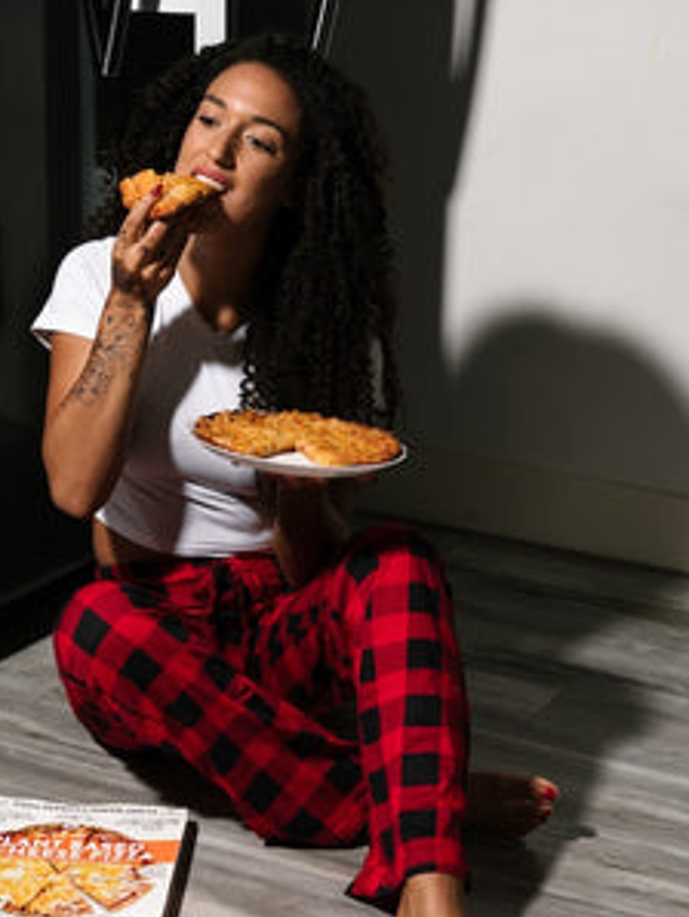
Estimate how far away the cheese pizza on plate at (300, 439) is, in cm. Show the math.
Endpoints: (193, 434), (398, 440)
Actual size ≈ 19.7 cm
Size in the image = √((398 - 193)² + (440 - 434)²) = 205 px
Focal length ≈ 1890 px
Distance = focal length × actual size / size in the image = 1890 × 19.7 / 205 = 181.6 cm
